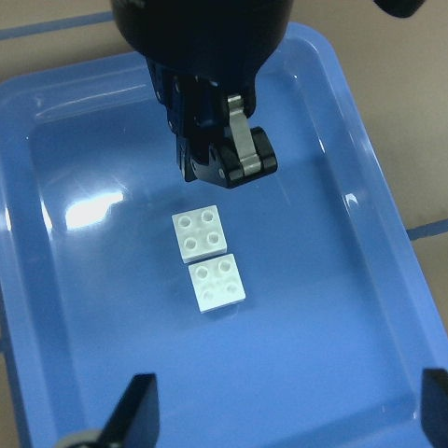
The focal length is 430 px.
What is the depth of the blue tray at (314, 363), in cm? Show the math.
Physical size ≈ 26.4 cm
Edges: (3, 299), (402, 227)
Size in pixels = sqrt((402 - 3)^2 + (299 - 227)^2) = 405 px
Distance = focal length * physical size / size in pixels = 430 * 26.4 / 405 = 28.0 cm
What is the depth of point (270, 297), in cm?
31.3
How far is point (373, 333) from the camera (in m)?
0.313
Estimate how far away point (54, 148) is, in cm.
32.4
